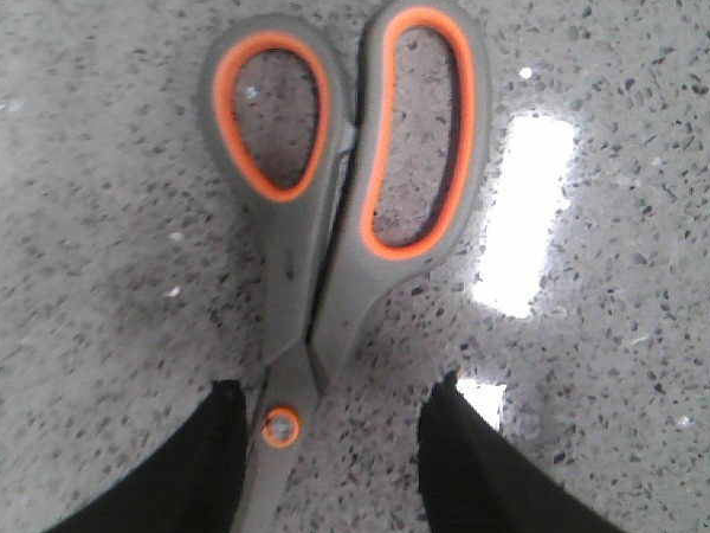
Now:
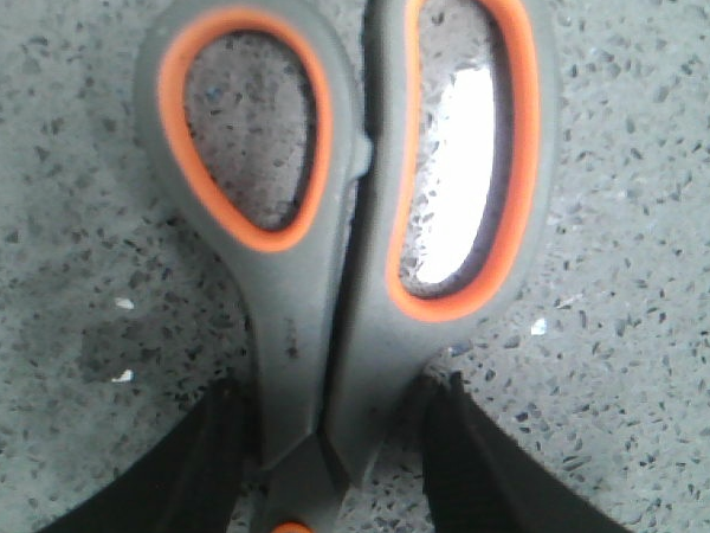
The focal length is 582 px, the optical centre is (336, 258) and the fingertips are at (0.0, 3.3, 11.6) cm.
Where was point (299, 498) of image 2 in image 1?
[289, 389]
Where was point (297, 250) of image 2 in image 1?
[298, 201]
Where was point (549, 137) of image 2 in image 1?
[481, 129]
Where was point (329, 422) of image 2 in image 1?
[313, 331]
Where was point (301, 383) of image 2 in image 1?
[294, 298]
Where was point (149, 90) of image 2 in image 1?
[207, 86]
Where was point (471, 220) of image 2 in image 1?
[430, 192]
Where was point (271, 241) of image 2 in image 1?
[281, 194]
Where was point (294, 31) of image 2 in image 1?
[307, 48]
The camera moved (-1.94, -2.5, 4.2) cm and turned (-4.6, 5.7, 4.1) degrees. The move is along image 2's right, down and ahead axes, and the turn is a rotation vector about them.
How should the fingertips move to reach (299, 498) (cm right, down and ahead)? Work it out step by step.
Same point in image 1: (289, 389)
Lens distortion: small
With the camera's turn undone = (289, 389) rotated by (4.6, -5.7, -4.1) degrees = (239, 347)
Disparity in y = 347 - 498 = -151 px
Pixels from centre = 347 - 258 = 89 px
Depth = (focal length × move down - pixels from centre × move ahead) / disparity = (582 × (-2.5) - 89 × 4.2) / (-151) = (-1455 - 373.8) / (-151) = -1828.8 / (-151) = 12.1 cm
Right of the camera = (x - centre x) × depth / focal length = (299 - 336) × 12.1 / 582 = -0.8 cm
Down from the camera = (y - centre y) × depth / focal length = (498 - 258) × 12.1 / 582 = 5.0 cm
Offset = (right, down, depth) - fingertips = (-0.8, 5.0, 12.1) - (0.0, 3.3, 11.6) = (-0.8, 1.7, 0.5) cm
Is that point where the fingertips would close? maybe
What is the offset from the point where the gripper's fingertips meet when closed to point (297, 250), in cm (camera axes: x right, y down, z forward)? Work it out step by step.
Same point in image 1: (298, 201)
Lens distortion: small
With the camera's turn undone = (298, 201) rotated by (4.6, -5.7, -4.1) degrees = (233, 157)
Disparity in y = 157 - 250 = -93 px
Pixels from centre = 157 - 258 = -101 px
Depth = (focal length × move down - pixels from centre × move ahead) / disparity = (582 × (-2.5) - (-101) × 4.2) / (-93) = (-1455 - (-424.2)) / (-93) = -1030.8 / (-93) = 11.1 cm
Right of the camera = (x - centre x) × depth / focal length = (297 - 336) × 11.1 / 582 = -0.7 cm
Down from the camera = (y - centre y) × depth / focal length = (250 - 258) × 11.1 / 582 = -0.2 cm
Offset = (right, down, depth) - fingertips = (-0.7, -0.2, 11.1) - (0.0, 3.3, 11.6) = (-0.7, -3.5, -0.5) cm
Is that point where the fingertips would close? no
